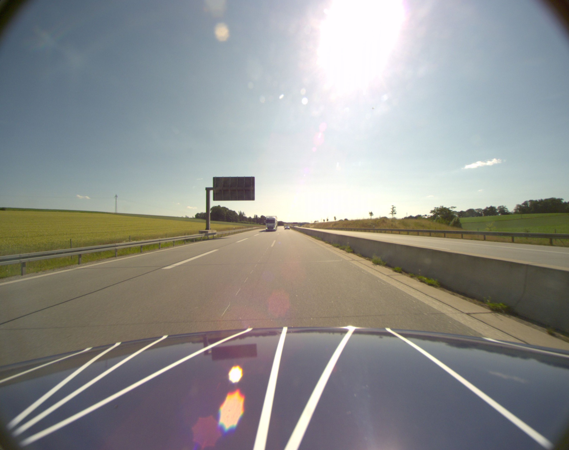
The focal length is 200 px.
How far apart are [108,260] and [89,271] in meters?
4.46

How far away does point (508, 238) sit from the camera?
15966mm

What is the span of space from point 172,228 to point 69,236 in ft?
84.7

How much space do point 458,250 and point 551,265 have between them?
4.56 metres

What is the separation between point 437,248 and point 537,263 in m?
5.14

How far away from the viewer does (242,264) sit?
27.7 ft

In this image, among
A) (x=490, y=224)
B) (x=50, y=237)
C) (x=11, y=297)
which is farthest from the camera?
(x=490, y=224)

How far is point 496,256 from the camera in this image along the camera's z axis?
32.4 feet

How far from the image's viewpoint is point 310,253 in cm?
1135

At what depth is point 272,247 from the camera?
14817 millimetres

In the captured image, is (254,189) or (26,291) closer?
(26,291)

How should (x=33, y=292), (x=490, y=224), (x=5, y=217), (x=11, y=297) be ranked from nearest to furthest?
1. (x=11, y=297)
2. (x=33, y=292)
3. (x=490, y=224)
4. (x=5, y=217)

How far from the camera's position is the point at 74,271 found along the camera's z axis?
331 inches

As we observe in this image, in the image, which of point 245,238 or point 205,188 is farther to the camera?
point 205,188

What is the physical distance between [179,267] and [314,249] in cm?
789

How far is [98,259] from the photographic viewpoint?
11986 mm

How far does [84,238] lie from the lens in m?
27.9

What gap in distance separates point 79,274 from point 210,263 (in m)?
4.83

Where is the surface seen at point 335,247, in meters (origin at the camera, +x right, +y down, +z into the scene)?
(3.24, 1.35, 13.10)

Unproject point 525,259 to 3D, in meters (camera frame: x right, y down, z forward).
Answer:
(10.68, 1.44, 8.90)

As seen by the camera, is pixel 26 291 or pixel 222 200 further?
pixel 222 200

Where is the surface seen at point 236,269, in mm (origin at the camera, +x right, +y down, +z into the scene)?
(-1902, 1635, 7819)

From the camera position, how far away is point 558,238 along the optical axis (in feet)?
39.0
